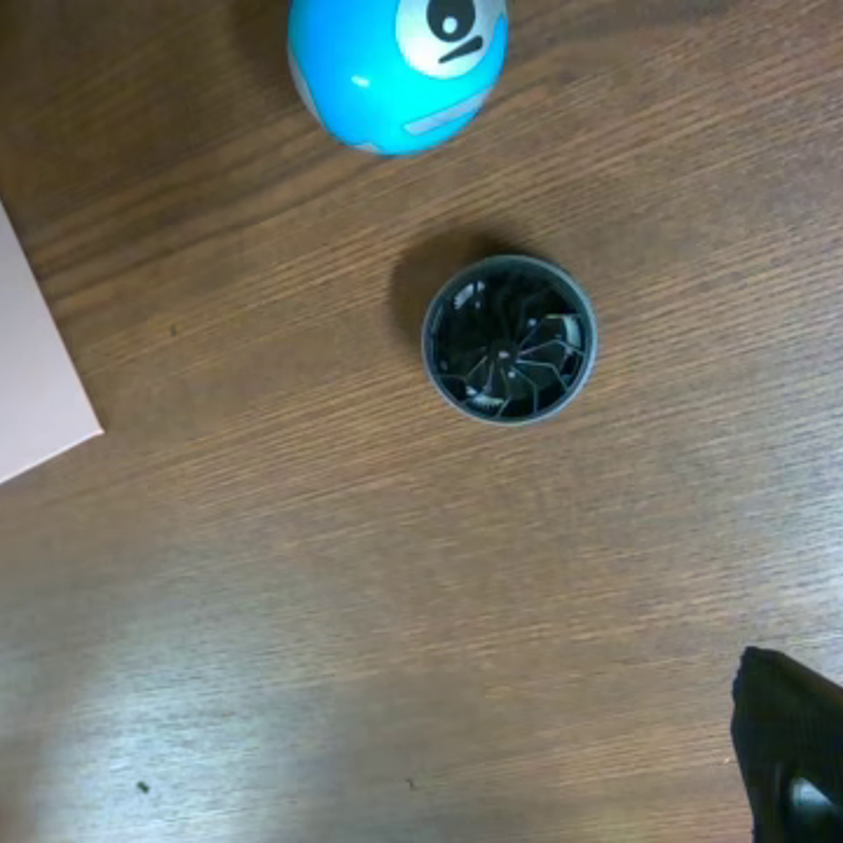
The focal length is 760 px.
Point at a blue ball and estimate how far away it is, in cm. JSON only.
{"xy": [394, 59], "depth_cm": 19.1}
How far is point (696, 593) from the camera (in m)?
0.26
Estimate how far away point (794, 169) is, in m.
0.22
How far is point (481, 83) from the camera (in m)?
0.20
